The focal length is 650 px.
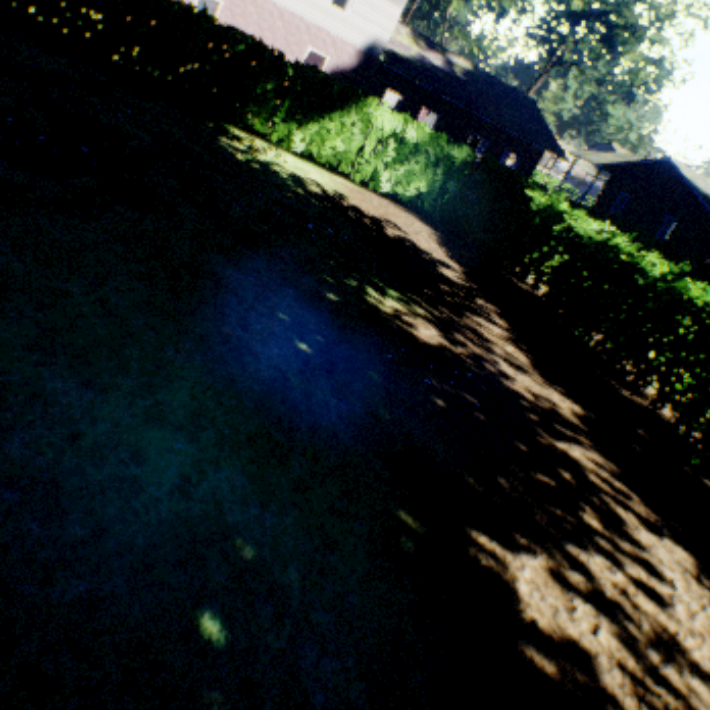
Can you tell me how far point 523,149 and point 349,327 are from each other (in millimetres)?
27060

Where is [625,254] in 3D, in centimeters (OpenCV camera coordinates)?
(524, -201, 1239)

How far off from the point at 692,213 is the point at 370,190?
28325 mm

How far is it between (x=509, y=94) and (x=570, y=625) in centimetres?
3332

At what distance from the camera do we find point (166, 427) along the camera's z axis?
190 inches

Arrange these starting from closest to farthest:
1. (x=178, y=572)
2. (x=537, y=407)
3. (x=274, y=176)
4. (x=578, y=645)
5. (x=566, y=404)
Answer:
(x=178, y=572) < (x=578, y=645) < (x=537, y=407) < (x=566, y=404) < (x=274, y=176)

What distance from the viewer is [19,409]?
4292mm

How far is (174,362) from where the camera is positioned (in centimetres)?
560

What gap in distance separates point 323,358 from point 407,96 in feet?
83.3

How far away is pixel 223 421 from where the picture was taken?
17.1 feet

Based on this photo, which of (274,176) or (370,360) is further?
(274,176)

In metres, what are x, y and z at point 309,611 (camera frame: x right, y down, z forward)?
(-0.26, 1.44, 4.05)

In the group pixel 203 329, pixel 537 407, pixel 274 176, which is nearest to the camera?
pixel 203 329

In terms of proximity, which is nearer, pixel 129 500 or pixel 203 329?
pixel 129 500

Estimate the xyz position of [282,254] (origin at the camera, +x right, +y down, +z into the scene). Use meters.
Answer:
(-1.05, -1.51, 9.38)

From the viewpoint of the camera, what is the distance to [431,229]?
16875 mm

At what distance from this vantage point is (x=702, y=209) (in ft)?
122

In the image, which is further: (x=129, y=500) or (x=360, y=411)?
(x=360, y=411)

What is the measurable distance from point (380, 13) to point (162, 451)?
27.5 metres

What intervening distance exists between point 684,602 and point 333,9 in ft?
88.4

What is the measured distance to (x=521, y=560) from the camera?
5562 mm

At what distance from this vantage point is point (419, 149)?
55.3 feet

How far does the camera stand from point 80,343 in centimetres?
519
